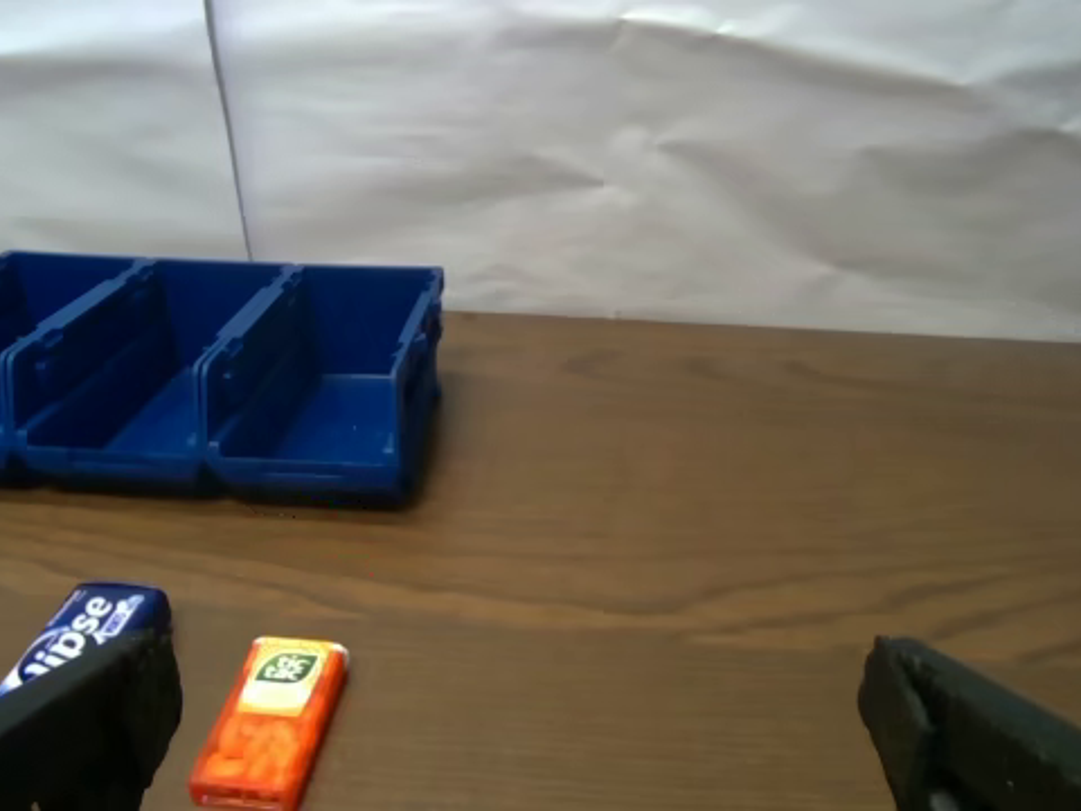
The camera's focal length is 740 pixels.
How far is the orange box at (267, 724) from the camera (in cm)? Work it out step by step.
True size ~ 3.8 cm
Edges: (223, 707), (318, 743)
Size in pixels = sqrt((318 - 223)**2 + (743 - 707)**2) = 102 px
Distance from the camera = focal length * true size / size in pixels = 740 * 3.8 / 102 = 27.6 cm
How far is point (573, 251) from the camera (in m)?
0.579
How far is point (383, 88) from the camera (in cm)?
52.9
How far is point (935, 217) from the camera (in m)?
0.547
